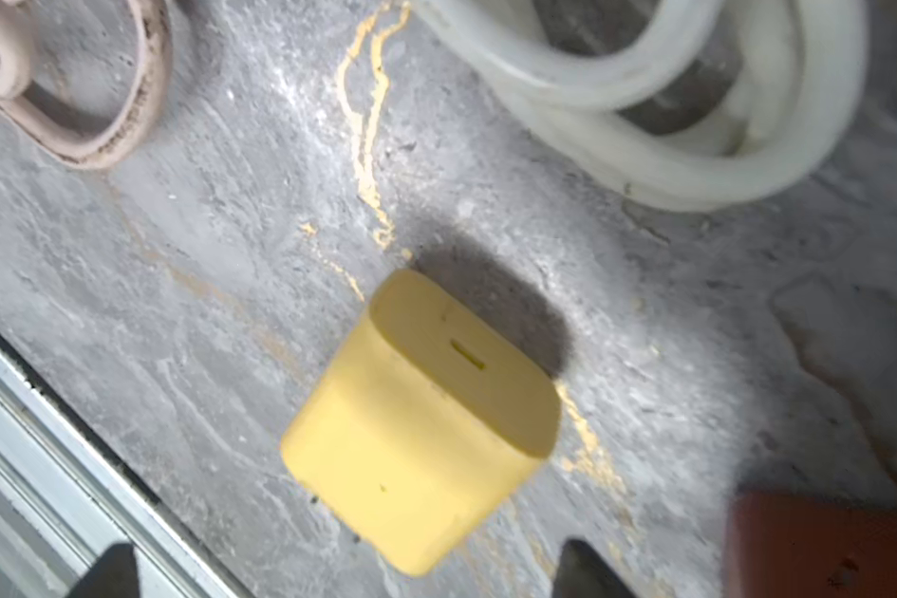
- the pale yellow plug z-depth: 11.7 cm.
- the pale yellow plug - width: 3.9 cm.
